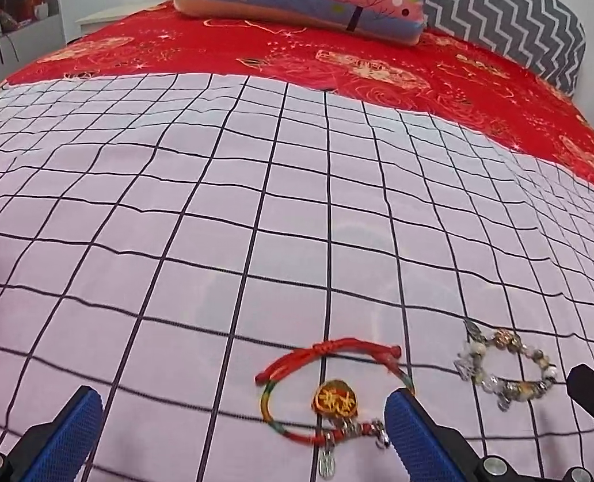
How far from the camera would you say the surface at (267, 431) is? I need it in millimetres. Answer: 134 millimetres
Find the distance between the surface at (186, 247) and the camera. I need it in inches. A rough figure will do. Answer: 8 inches
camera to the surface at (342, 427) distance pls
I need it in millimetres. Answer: 140 millimetres
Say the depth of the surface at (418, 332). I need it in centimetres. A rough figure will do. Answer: 19 centimetres
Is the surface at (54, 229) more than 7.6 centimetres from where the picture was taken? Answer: yep
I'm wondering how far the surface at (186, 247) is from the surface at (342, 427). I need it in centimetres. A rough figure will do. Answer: 13 centimetres
